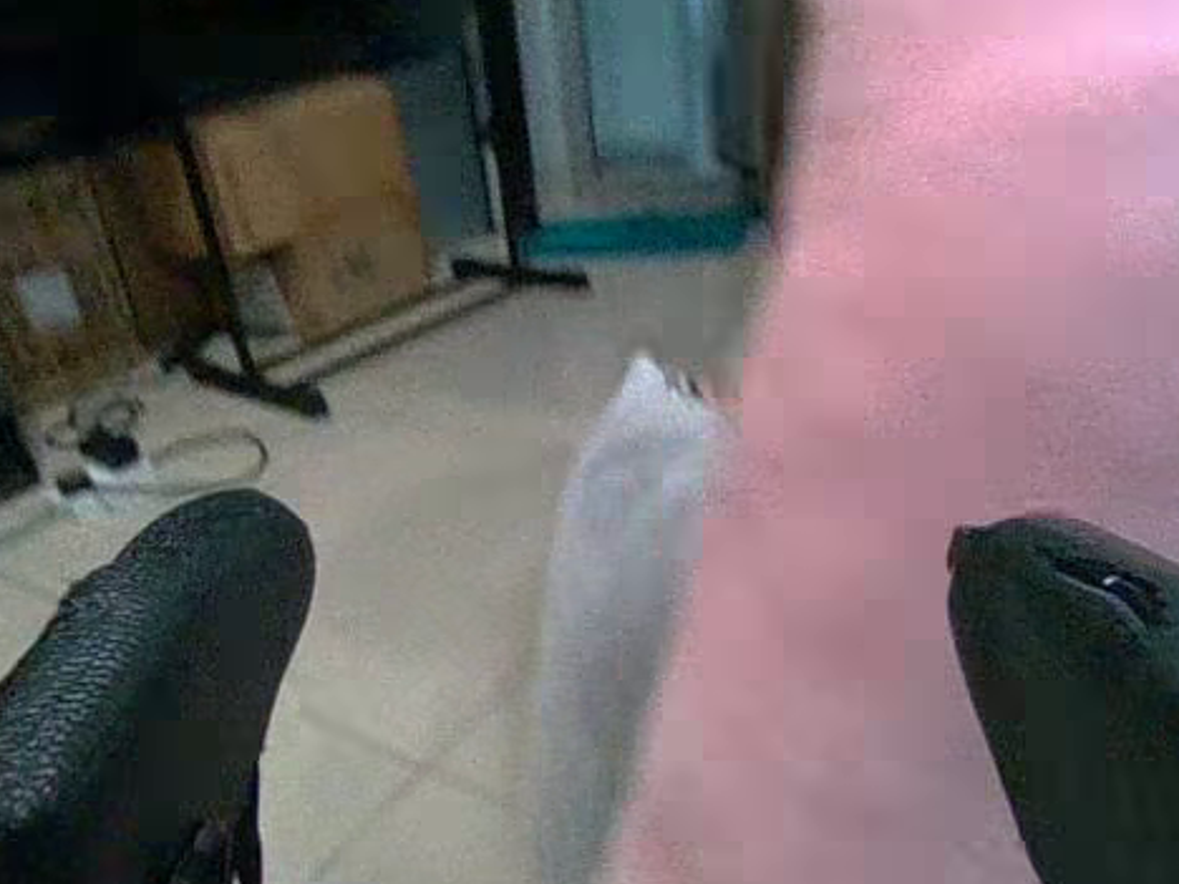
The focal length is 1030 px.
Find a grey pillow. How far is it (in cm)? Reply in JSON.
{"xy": [618, 605], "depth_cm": 55.6}
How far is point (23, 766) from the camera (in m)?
0.060
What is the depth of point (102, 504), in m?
1.398
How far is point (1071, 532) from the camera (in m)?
0.089
